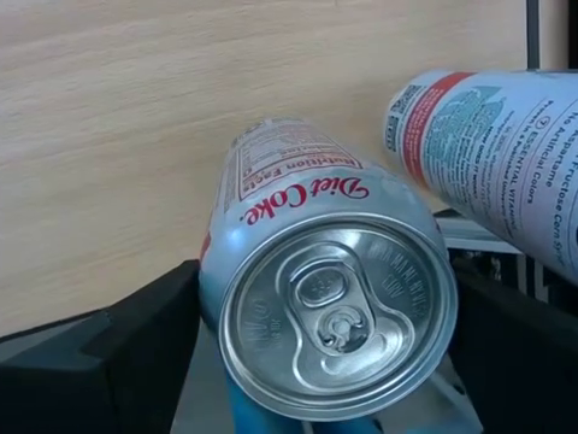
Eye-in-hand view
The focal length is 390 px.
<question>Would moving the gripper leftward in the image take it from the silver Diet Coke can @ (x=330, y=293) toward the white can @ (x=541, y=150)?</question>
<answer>no</answer>
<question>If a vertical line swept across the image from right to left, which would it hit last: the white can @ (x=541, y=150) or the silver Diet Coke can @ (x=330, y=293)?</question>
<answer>the silver Diet Coke can</answer>
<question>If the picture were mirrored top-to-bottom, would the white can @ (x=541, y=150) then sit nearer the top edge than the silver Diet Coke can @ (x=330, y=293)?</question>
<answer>no</answer>
